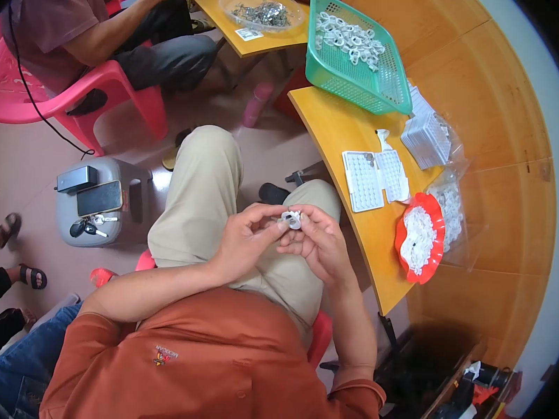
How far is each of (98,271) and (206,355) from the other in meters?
0.77

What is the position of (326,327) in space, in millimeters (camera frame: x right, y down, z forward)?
(113, 268, 432)

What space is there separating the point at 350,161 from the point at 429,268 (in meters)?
0.37

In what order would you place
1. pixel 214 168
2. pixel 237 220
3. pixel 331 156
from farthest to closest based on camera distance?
pixel 331 156 > pixel 214 168 > pixel 237 220

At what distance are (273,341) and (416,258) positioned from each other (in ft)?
1.41

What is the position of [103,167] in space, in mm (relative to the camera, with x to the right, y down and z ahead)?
(-498, -126, 452)

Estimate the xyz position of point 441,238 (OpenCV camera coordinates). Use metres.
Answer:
(0.490, 0.082, 0.508)

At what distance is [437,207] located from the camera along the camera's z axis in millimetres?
496

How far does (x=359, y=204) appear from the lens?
0.44 meters

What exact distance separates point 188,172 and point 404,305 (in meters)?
1.47

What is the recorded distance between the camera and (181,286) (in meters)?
0.27

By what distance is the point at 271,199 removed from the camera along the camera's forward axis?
0.91 metres

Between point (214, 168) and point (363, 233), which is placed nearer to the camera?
point (214, 168)

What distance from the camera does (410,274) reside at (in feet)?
1.46

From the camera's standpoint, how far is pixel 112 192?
1.420 ft

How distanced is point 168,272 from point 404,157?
0.64 m

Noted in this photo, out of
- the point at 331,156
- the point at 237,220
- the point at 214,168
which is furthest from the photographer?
the point at 331,156

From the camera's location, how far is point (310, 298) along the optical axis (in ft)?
1.49

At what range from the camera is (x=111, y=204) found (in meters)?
0.43

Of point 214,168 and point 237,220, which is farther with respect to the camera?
point 214,168

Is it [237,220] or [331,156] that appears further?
[331,156]

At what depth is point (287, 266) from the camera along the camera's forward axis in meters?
0.47

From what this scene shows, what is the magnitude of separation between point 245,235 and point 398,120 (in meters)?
0.57
